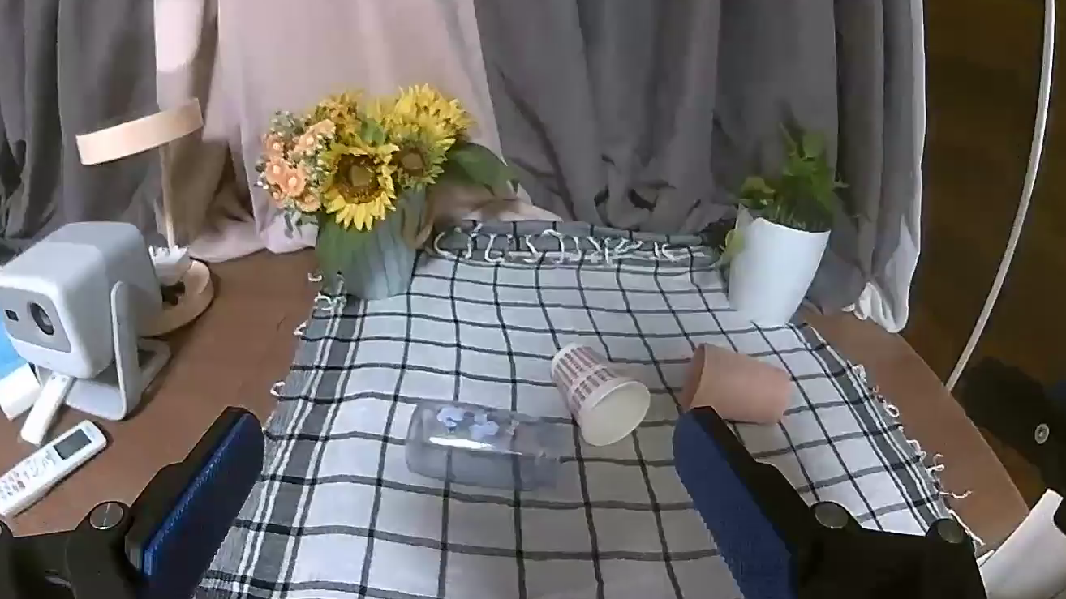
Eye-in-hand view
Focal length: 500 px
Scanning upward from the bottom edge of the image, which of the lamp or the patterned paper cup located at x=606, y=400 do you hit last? the lamp
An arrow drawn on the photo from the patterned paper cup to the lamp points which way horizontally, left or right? left
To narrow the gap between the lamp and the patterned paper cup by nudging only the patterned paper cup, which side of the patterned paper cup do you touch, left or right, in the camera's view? right
